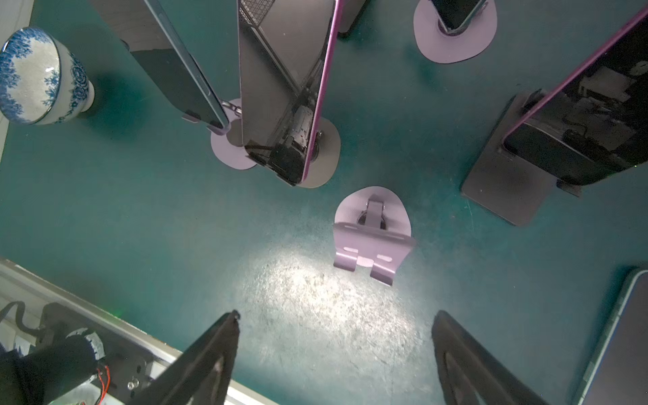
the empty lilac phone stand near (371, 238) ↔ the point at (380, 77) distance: 0.191 metres
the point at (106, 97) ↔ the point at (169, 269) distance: 0.263 metres
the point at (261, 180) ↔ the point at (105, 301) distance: 0.299 metres
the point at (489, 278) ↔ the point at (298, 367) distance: 0.238 metres
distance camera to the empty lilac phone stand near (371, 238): 0.154 metres
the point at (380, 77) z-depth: 0.263 metres
